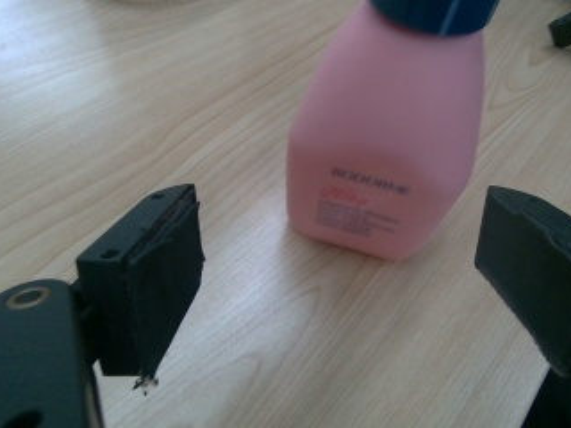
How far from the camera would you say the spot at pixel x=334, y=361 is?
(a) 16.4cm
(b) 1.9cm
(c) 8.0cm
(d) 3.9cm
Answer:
a
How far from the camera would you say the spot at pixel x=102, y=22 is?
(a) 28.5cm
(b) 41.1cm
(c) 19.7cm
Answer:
a
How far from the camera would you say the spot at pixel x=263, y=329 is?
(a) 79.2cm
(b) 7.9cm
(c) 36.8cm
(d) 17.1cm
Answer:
d
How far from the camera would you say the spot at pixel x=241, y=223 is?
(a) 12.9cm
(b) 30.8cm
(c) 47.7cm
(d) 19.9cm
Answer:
d
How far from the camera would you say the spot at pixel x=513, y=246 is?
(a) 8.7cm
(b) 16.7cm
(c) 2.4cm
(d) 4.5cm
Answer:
a
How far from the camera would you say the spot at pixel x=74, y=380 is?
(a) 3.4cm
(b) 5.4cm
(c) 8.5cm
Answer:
b
